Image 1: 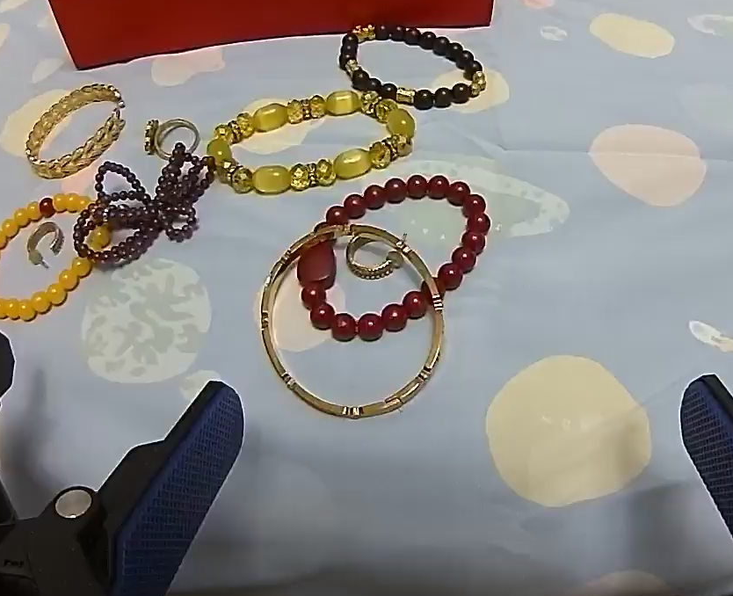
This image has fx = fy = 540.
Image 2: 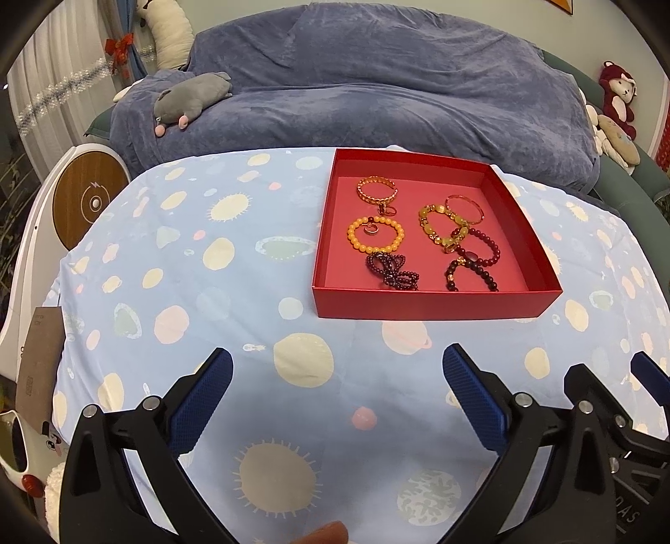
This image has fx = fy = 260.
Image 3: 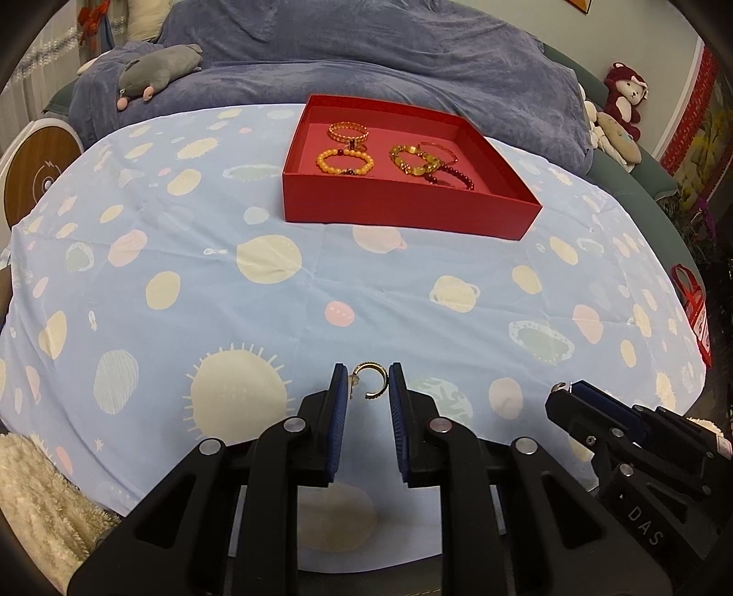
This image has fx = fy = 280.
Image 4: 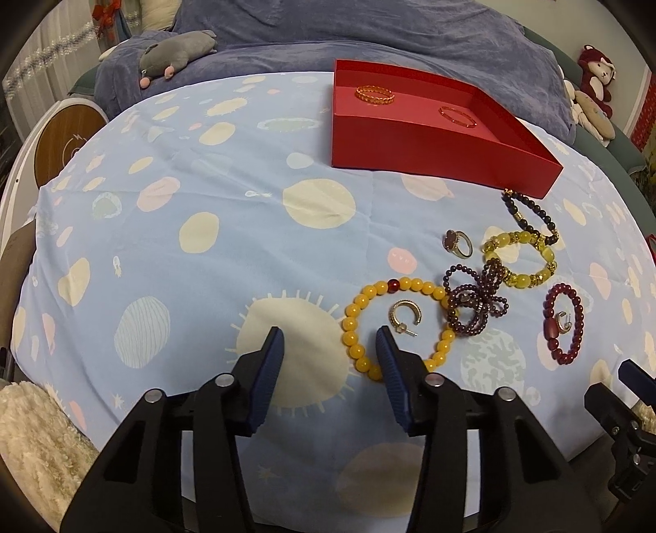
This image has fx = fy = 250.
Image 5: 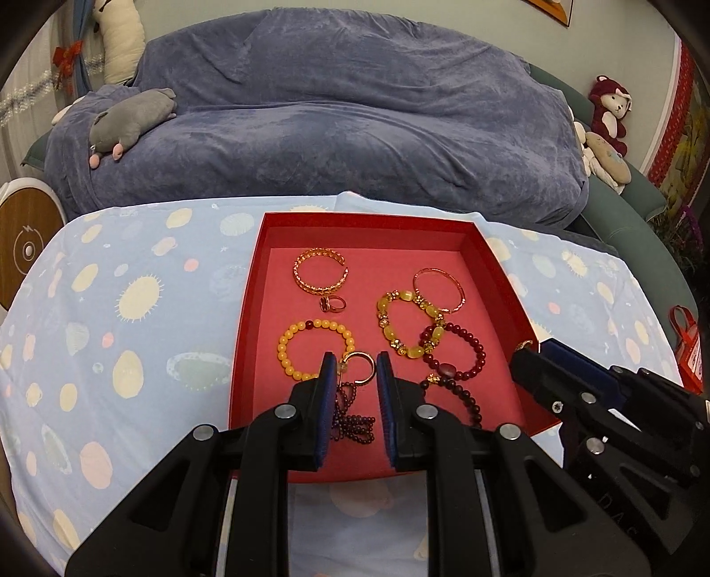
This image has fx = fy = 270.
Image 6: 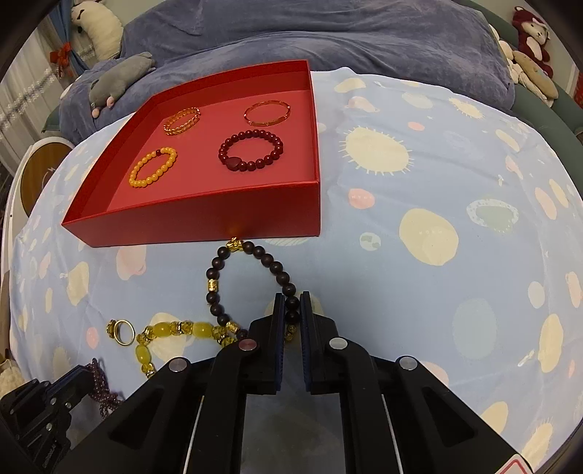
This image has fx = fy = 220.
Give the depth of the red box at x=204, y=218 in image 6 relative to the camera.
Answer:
0.128 m
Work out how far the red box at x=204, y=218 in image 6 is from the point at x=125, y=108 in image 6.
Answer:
1.045 m
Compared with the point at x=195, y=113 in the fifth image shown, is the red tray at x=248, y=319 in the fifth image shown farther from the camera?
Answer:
No
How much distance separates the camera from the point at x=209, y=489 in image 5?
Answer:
0.046 m
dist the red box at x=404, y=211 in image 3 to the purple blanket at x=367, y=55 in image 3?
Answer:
1.157 m
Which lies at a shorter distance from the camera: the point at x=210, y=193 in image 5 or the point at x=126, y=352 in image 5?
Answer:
The point at x=126, y=352 in image 5
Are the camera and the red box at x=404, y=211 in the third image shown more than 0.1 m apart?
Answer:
Yes
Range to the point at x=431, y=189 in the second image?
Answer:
0.353 m
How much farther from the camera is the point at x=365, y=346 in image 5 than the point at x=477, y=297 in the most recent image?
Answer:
0.124 m
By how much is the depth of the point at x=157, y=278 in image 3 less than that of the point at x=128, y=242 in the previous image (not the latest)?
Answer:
0.109 m
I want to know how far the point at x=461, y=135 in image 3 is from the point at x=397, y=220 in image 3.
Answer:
0.265 m
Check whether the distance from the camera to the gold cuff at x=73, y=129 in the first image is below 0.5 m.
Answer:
Yes
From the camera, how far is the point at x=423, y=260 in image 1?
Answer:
0.176 m
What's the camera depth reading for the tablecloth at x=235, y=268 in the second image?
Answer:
0.274 m
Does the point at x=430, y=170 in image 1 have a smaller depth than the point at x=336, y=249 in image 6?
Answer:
No
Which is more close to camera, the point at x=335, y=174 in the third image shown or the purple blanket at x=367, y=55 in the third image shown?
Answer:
The point at x=335, y=174 in the third image shown
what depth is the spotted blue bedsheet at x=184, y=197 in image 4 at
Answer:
0.181 m
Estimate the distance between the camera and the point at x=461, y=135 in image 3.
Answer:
0.376 m
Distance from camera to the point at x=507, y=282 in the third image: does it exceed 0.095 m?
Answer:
Yes
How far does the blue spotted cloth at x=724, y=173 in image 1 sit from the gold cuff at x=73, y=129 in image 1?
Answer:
0.301 m
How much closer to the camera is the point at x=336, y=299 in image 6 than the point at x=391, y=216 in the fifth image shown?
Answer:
0.160 m
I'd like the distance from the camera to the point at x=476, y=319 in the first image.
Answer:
0.163 m
